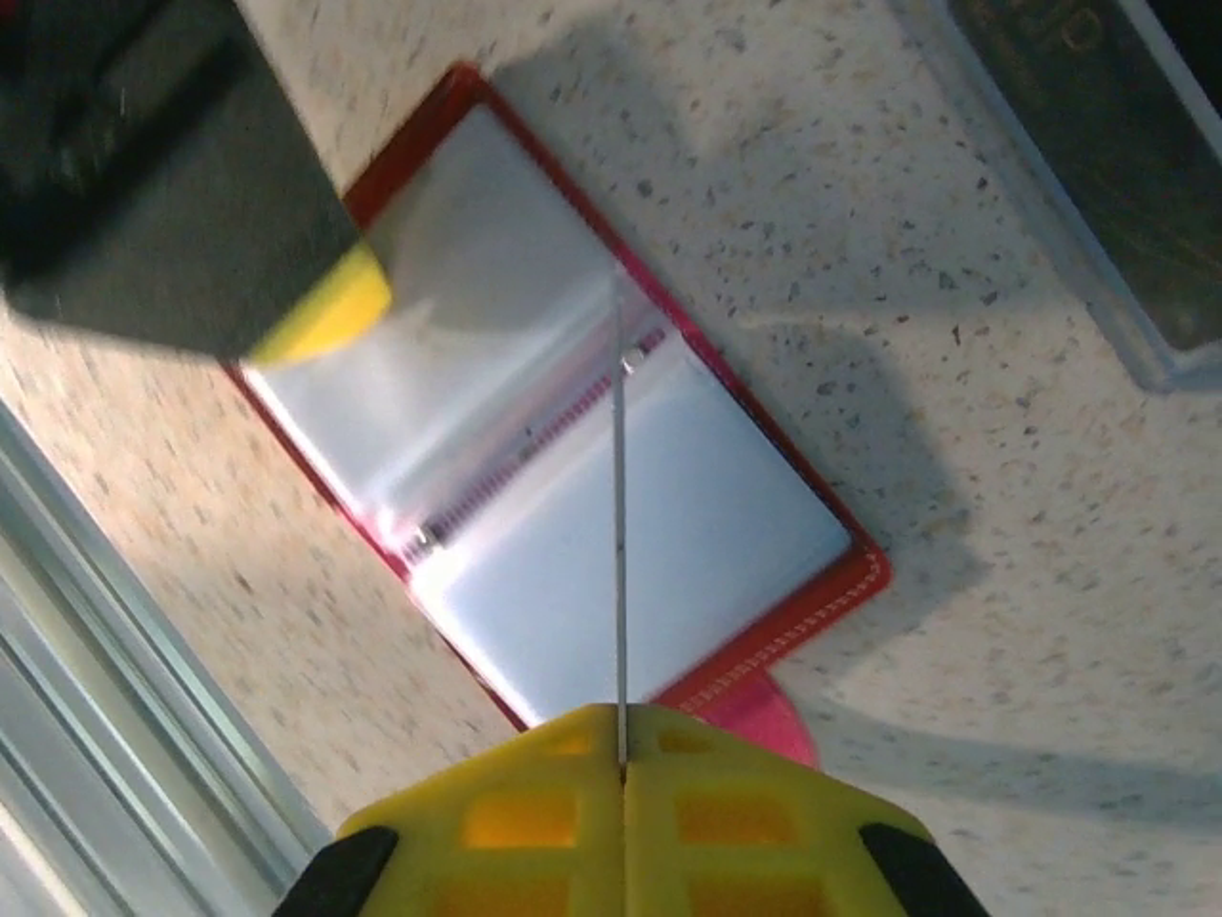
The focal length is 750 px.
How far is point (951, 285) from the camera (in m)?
0.164
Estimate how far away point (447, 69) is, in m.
0.180
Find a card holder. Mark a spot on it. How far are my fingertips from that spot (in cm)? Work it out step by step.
Where the fingertips would meet: pixel (624, 744), depth ≈ 9.3 cm
Card holder: pixel (455, 430), depth ≈ 18.4 cm
Forward = object depth - fingertip depth = 18.4 - 9.3 = 9.1 cm
Right of the fingertips ≈ -4.0 cm
Down from the fingertips ≈ -4.3 cm
Total distance = √(forward² + right² + down²) = √(9.1² + (-4.0)² + (-4.3)²) = 10.8 cm
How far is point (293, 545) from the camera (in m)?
0.211
